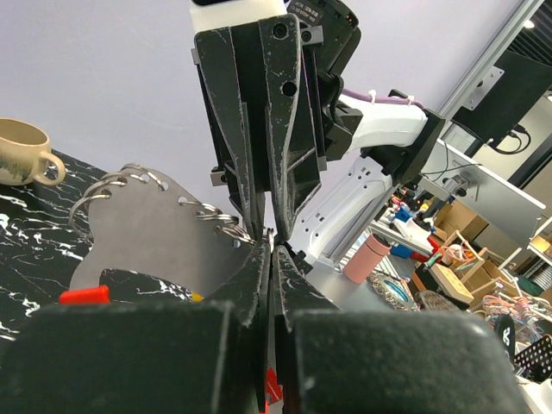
depth of the spot at (329, 105)
A rough figure will do. Answer: 0.32 meters
distance from camera to the spot at (60, 166)? A rough figure will do. Answer: 0.55 meters
From where this photo was taken, how far away is the spot at (384, 62)? A rough figure will do. Answer: 0.75 meters
Is the spot at (536, 277) in excess of 6 meters from the lens? Write 1 for yes and 0 for no. Answer: 0
If I'm looking through this camera, how far away is the spot at (306, 18)? A rough figure will do. Answer: 0.26 meters
depth check: the spot at (67, 171) beyond the spot at (513, 104)? Write 1 for yes and 0 for no. Answer: 0
How distant is the spot at (329, 105) from the spot at (536, 277)? A rough figure will do. Answer: 4.40 meters
